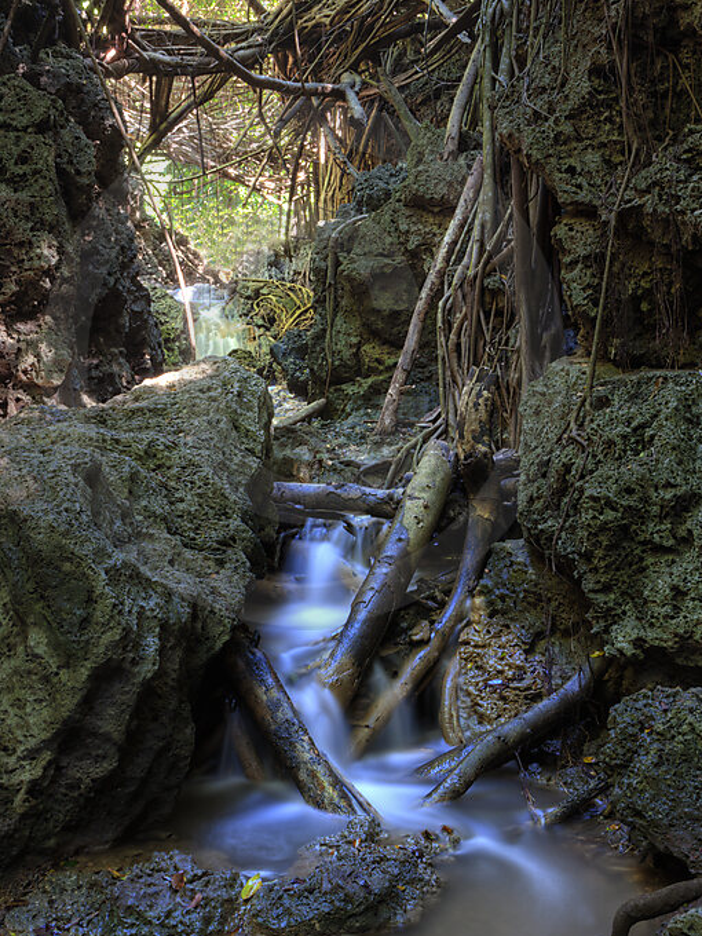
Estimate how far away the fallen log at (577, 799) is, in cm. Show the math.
Endpoints: (537, 823), (609, 782)
Real size: about 27.5 cm
Size in pixels = sqrt((609 - 537)^2 + (823 - 782)^2) = 83 px
Focal length: about 930 px
Depth = focal length * real size / size in pixels = 930 * 27.5 / 83 = 308.1 cm
